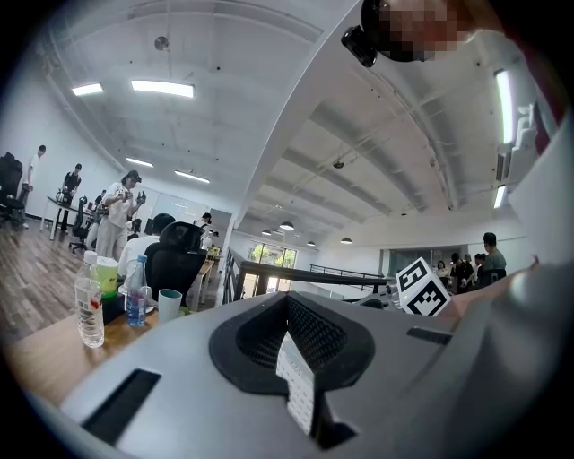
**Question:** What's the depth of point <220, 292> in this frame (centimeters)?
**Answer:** 274.5 cm

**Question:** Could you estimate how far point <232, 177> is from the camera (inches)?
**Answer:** 191.2 in

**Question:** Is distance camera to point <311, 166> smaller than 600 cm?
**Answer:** yes

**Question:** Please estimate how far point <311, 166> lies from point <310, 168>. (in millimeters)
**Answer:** 66 mm

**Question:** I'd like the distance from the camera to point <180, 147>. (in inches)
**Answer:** 128.7 in

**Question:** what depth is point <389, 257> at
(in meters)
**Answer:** 4.914 m

